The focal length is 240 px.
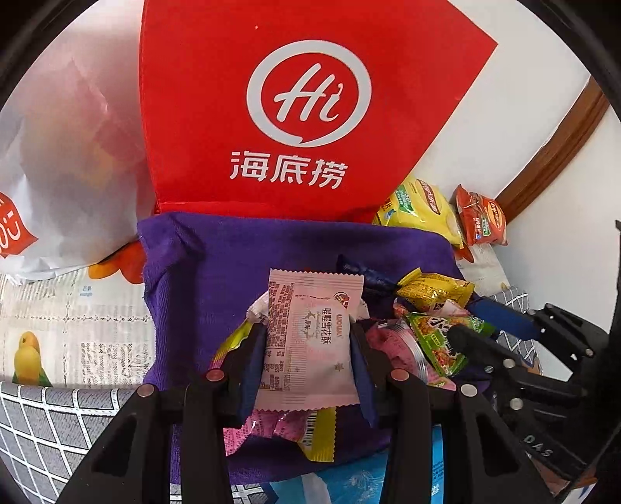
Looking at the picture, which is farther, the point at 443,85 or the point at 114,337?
the point at 114,337

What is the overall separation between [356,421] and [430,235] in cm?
24.2

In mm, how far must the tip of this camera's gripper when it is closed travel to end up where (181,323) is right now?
98

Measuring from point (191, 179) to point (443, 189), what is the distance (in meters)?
0.450

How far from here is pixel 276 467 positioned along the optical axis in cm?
11.4

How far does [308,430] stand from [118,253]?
0.234 m

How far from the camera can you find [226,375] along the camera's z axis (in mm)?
79

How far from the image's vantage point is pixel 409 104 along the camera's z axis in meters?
0.135

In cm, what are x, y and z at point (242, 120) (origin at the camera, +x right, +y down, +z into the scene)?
(-4.3, -10.0, 13.5)

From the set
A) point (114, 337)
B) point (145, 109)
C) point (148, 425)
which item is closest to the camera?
point (148, 425)

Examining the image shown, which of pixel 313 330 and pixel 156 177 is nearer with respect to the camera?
pixel 313 330

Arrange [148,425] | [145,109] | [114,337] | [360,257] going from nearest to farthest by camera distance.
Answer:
[148,425] → [145,109] → [114,337] → [360,257]

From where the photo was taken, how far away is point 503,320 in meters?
0.128

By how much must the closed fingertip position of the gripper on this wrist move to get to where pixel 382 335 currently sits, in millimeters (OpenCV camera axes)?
(63, 20, 53)

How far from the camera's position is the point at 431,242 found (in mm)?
283

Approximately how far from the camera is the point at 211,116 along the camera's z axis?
0.411 feet

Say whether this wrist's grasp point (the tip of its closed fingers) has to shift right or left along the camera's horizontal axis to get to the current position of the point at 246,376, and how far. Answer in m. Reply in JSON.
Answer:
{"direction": "left", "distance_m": 0.022}

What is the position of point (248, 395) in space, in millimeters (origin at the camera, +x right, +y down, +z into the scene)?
(-21, 46, 77)

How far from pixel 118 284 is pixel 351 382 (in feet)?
0.705

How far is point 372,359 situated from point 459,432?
1.85 inches

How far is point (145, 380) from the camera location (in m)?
0.127

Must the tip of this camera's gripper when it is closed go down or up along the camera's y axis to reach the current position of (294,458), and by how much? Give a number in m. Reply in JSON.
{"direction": "down", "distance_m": 0.091}

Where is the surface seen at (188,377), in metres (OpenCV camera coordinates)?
(-0.083, 0.077, 0.142)

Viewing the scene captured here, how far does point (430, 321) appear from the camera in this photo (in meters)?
0.185

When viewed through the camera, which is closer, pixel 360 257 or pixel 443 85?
pixel 443 85

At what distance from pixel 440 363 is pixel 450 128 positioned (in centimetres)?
33.5

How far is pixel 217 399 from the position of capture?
0.221 feet
